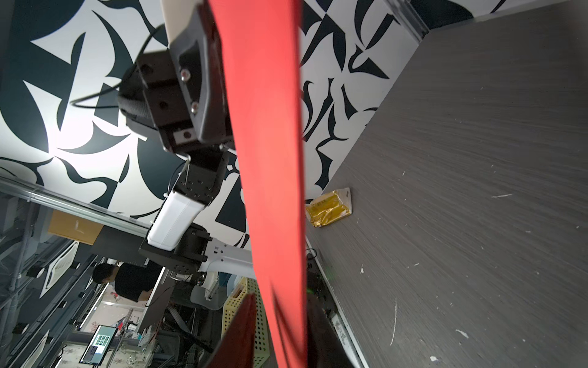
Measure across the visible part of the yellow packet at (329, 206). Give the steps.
Real size ≈ 8.4 cm
Opposite edges: (324, 194), (336, 220)
Size in the image = √((336 − 324)² + (220 − 194)²) = 29 px
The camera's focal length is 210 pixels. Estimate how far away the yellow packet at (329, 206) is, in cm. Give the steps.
Depth = focal length × real size ÷ size in the image = 210 × 8.4 ÷ 29 = 60.8 cm
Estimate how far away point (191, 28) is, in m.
0.108
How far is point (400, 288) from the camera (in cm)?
42.1
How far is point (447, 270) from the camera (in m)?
0.363
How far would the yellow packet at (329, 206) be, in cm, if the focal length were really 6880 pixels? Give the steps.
Depth = focal length × real size ÷ size in the image = 6880 × 8.4 ÷ 29 = 1992.8 cm
